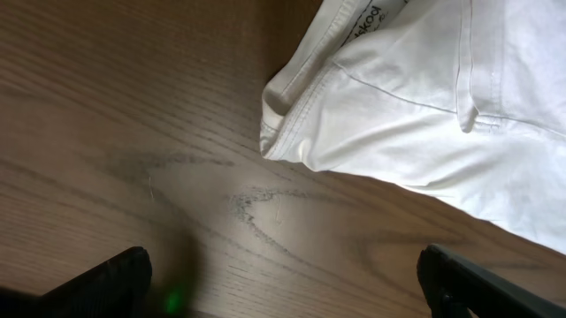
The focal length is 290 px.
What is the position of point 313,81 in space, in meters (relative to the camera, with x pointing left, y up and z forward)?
(-0.020, 0.052, 0.195)

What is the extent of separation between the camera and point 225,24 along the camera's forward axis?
193mm

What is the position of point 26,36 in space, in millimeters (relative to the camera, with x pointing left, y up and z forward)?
(178, 84, 196)

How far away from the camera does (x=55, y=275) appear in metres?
0.268

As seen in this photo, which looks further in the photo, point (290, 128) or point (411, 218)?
point (411, 218)

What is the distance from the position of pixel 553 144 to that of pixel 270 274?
0.251 metres

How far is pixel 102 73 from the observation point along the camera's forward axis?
0.205 meters

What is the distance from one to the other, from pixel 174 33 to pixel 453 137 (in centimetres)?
21.1

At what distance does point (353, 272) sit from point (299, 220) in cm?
7.6

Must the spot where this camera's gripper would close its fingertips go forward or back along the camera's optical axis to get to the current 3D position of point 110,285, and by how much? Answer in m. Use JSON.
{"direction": "back", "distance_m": 0.021}

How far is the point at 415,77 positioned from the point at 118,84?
0.210 metres

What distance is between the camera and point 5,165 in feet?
0.752

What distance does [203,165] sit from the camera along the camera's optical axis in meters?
0.230

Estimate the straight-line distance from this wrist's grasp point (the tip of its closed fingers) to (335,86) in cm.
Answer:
13.6

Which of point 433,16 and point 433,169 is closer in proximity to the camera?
point 433,16

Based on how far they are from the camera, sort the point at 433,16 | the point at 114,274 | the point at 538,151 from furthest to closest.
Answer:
the point at 538,151 > the point at 433,16 > the point at 114,274

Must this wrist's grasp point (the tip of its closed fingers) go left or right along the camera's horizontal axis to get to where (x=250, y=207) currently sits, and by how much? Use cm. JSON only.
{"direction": "left", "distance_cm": 2.8}

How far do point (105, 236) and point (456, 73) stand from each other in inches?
12.22

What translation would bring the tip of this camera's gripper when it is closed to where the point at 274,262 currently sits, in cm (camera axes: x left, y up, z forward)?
(0.8, -6.2, 16.8)

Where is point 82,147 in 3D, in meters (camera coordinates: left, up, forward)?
(0.159, 0.009, 0.224)

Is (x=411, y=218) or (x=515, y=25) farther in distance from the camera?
(x=411, y=218)

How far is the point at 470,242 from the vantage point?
0.254m

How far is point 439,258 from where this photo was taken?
85 millimetres

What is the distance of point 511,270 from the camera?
0.264 metres

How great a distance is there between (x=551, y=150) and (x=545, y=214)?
0.057 meters

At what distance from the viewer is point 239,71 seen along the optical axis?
0.671ft

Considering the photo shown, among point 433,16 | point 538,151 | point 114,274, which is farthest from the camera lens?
point 538,151
